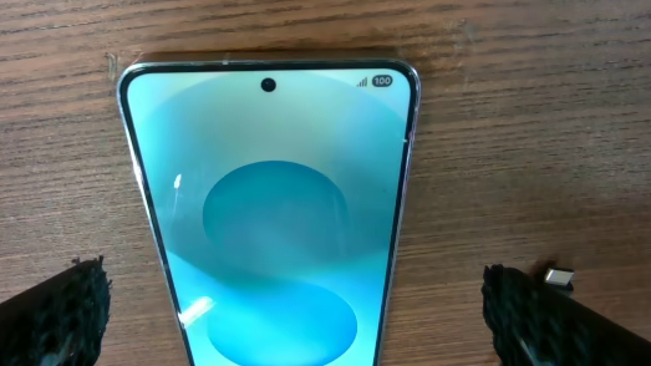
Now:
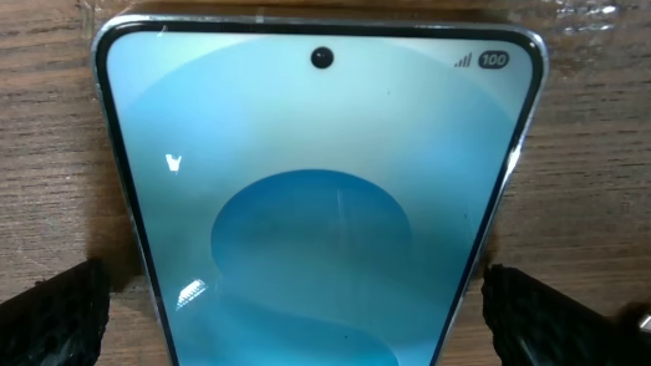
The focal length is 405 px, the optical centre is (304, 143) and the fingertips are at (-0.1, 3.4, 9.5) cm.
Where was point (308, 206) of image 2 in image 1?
[270, 187]
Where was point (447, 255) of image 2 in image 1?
[375, 221]
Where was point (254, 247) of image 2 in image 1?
[234, 220]
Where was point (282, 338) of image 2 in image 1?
[261, 295]
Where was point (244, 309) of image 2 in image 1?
[231, 271]
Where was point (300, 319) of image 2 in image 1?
[273, 278]
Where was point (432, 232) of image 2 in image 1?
[362, 204]
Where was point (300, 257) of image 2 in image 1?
[268, 227]
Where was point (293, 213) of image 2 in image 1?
[260, 193]
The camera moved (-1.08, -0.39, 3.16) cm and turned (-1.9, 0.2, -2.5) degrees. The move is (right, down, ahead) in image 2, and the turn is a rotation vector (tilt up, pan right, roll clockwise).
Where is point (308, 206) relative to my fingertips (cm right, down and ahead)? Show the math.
In image 1: (270, 187)
Lens distortion: small
Corrected for the turn = (270, 187) rotated by (1.9, -0.2, 2.5) degrees = (267, 172)
Parallax in x = 267 - 308 = -41 px
Pixels from centre = 267 - 304 = -37 px
Depth = (focal length · move right - pixels from centre · move ahead) / parallax = (405 · (-1.08) - (-37) · 3.16) / (-41) = (-437.4 - (-116.92)) / (-41) = -320.48 / (-41) = 7.8 cm
Right of the camera = (x - centre x) · depth / focal length = (308 - 304) · 7.8 / 405 = 0.1 cm
Down from the camera = (y - centre y) · depth / focal length = (206 - 143) · 7.8 / 405 = 1.2 cm
From the fingertips = (right, down, depth) - fingertips = (0.1, 1.2, 7.8) - (-0.1, 3.4, 9.5) = (0.2, -2.2, -1.7) cm
Would the fingertips close on that exact spot? no
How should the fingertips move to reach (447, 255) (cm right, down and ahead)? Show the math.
In image 1: (375, 221)
Lens distortion: small
Corrected for the turn = (375, 221) rotated by (1.9, -0.2, 2.5) degrees = (370, 210)
Parallax in x = 370 - 447 = -77 px
Pixels from centre = 370 - 304 = 66 px
Depth = (focal length · move right - pixels from centre · move ahead) / parallax = (405 · (-1.08) - 66 · 3.16) / (-77) = (-437.4 - 208.56) / (-77) = -645.96 / (-77) = 8.4 cm
Right of the camera = (x - centre x) · depth / focal length = (447 - 304) · 8.4 / 405 = 3.0 cm
Down from the camera = (y - centre y) · depth / focal length = (255 - 143) · 8.4 / 405 = 2.3 cm
From the fingertips = (right, down, depth) - fingertips = (3.0, 2.3, 8.4) - (-0.1, 3.4, 9.5) = (3.1, -1.1, -1.1) cm
Would the fingertips close on that exact spot? maybe
